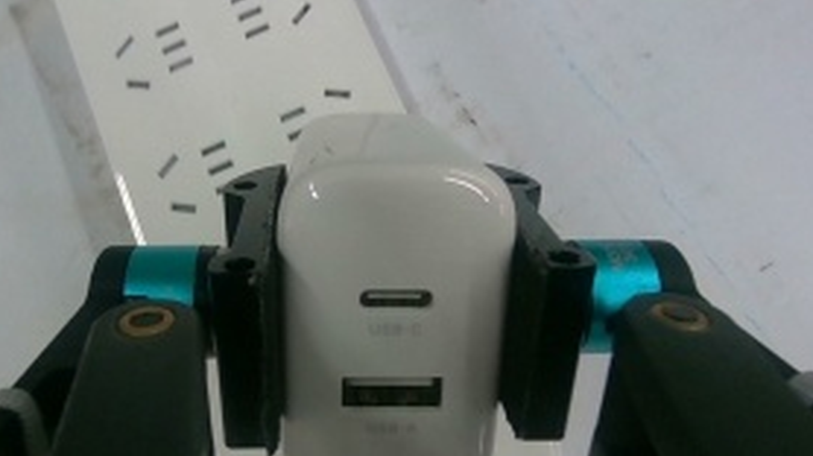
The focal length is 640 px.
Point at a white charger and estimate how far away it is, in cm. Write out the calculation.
Pixel: (396, 217)
Edge pixels: (285, 312), (501, 312)
Span in pixels = 501 - 285 = 216 px
Real span ~ 3.0 cm
Distance = focal length * real span / span in pixels = 640 * 3.0 / 216 = 8.9 cm
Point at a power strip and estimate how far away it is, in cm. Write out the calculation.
Pixel: (223, 45)
Edge pixels: (88, 98), (354, 7)
Span in pixels = sqrt((354 - 88)**2 + (98 - 7)**2) = 281 px
Real span ~ 8.5 cm
Distance = focal length * real span / span in pixels = 640 * 8.5 / 281 = 19.4 cm
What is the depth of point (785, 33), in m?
0.203
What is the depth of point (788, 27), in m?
0.203
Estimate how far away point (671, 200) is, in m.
0.197
